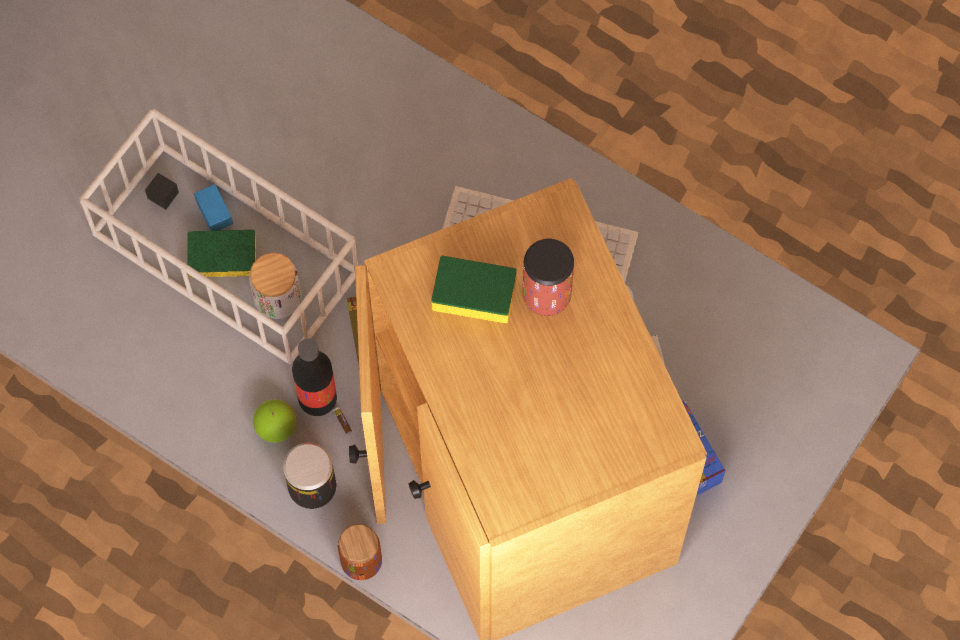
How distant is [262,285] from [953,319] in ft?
5.153

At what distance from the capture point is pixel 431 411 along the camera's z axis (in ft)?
11.236

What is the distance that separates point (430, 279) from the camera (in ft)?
11.441

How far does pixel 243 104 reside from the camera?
4.175m

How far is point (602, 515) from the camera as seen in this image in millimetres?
3447

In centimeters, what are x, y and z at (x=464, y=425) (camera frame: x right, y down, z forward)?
(-2.1, 14.0, 341.6)

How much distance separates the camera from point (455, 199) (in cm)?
410.1

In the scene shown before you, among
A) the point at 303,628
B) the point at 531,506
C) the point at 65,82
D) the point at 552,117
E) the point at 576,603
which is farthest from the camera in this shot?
the point at 552,117

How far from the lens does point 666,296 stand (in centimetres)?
405.9

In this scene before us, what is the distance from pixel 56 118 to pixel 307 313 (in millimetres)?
532

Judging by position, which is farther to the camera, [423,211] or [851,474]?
[851,474]

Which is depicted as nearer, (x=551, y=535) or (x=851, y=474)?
(x=551, y=535)

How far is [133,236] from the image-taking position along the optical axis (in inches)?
155.23

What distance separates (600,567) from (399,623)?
3.507 feet

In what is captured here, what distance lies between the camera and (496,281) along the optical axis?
3.447 metres

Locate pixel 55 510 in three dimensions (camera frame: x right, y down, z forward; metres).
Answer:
(-0.788, 0.354, 4.793)

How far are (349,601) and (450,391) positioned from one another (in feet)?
4.531
